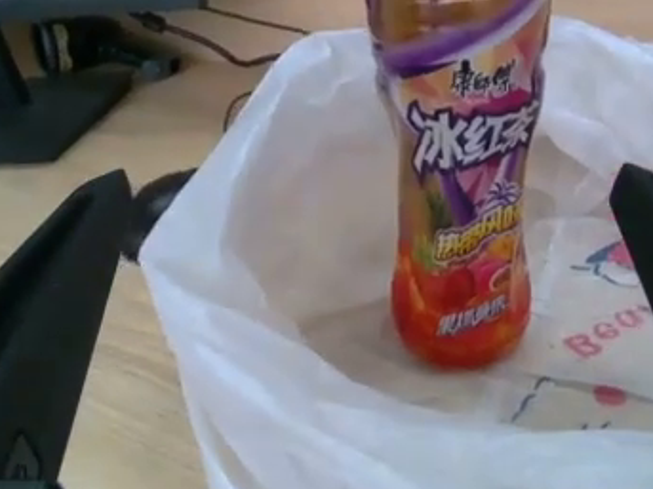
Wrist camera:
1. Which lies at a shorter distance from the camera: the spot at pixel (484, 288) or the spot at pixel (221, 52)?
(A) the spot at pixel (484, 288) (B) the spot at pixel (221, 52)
A
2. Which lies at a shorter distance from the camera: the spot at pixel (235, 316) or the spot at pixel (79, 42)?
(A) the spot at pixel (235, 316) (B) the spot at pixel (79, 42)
A
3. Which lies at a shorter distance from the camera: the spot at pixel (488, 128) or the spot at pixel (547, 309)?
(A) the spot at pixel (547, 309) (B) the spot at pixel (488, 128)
B
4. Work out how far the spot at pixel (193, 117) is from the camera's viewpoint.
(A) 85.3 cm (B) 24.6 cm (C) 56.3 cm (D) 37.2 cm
C
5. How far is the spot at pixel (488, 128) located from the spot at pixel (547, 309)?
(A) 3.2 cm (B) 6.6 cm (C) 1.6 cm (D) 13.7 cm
D
